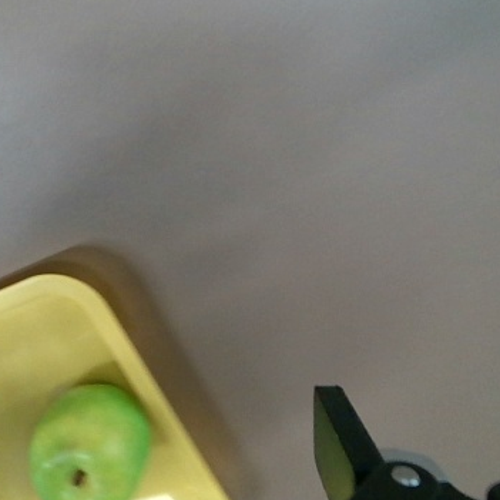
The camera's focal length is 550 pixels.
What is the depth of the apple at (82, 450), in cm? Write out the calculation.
Physical span ≈ 7.7 cm
Edges: (30, 450), (148, 450)
Span in pixels = 148 − 30 = 118 px
Distance = focal length × physical span / span in pixels = 550 × 7.7 / 118 = 35.9 cm
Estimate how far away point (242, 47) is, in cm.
30.8
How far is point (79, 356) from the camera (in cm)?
39.0
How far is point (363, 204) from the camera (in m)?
0.335
